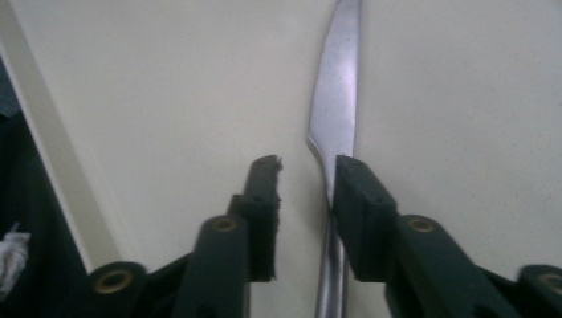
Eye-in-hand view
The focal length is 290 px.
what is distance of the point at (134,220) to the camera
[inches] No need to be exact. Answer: Estimated at 6in.
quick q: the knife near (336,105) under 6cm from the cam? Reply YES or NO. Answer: NO
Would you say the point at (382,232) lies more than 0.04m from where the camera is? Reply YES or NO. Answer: YES
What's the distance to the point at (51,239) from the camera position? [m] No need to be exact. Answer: Its depth is about 0.22m.
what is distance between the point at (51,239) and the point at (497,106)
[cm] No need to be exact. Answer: Close to 31cm.
